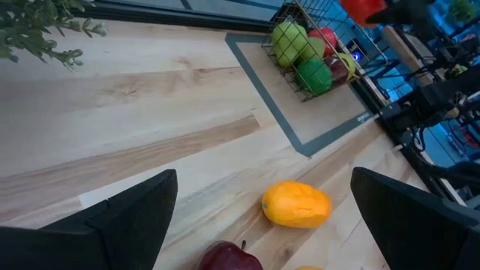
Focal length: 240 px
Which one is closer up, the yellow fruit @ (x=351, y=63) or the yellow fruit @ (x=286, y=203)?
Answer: Of the yellow fruit @ (x=351, y=63) and the yellow fruit @ (x=286, y=203), the lower depth value goes to the yellow fruit @ (x=286, y=203).
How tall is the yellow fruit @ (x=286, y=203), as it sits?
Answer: In this pose, the height of the yellow fruit @ (x=286, y=203) is 2.0 inches.
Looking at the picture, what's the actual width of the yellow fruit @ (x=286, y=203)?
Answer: Width-wise, the yellow fruit @ (x=286, y=203) comes in at 2.3 inches.
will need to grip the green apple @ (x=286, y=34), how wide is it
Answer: Side to side, the width of the green apple @ (x=286, y=34) is about 1.9 inches.
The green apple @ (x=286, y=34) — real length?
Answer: Along its longest axis, the green apple @ (x=286, y=34) measures 2.9 inches.
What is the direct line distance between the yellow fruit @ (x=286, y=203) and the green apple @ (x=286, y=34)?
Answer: Taking depth into account, the yellow fruit @ (x=286, y=203) and the green apple @ (x=286, y=34) are 13.8 inches apart.
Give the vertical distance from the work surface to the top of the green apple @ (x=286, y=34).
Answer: The top of the green apple @ (x=286, y=34) is 3.4 inches above the work surface.
